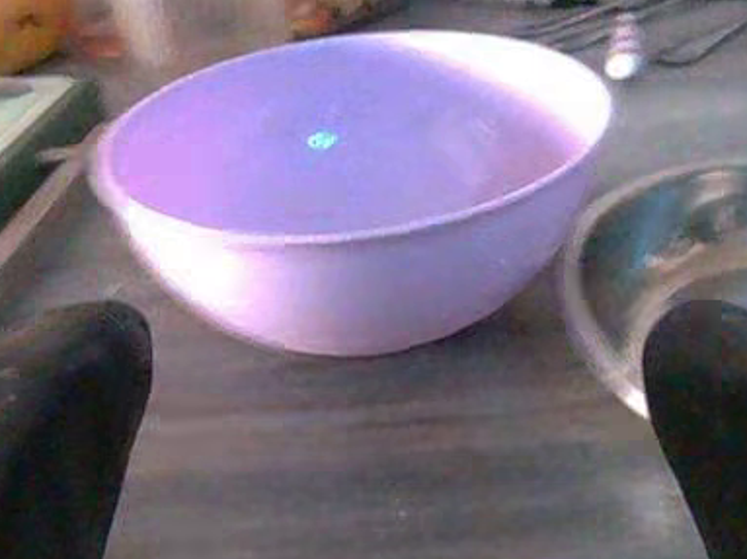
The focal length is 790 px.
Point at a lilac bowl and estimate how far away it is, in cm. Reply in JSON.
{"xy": [340, 193], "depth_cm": 26.5}
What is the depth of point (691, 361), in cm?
8.9
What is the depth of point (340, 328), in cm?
18.8
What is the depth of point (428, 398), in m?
0.210
